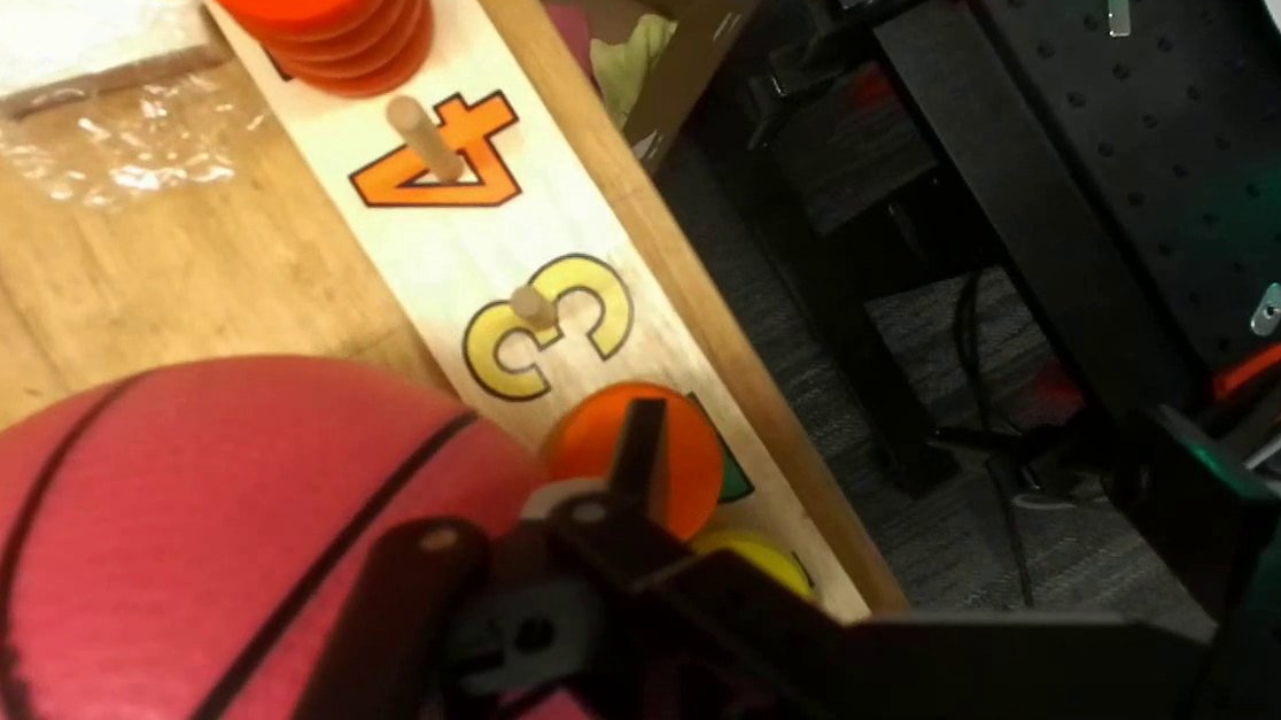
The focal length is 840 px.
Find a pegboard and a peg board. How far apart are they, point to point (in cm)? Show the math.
Pegboard: at (1226, 155), depth: about 37.8 cm
Peg board: at (491, 233), depth: about 19.9 cm
Difference across the image: about 28.2 cm
Depth difference = 37.8 - 19.9 = 17.9 cm
Total distance = sqrt(difference across the image^2 + depth difference^2) = sqrt(28.2^2 + 17.9^2) = 33.4 cm
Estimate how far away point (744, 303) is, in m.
1.127
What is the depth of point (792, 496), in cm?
20.4
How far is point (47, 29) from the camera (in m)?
0.183
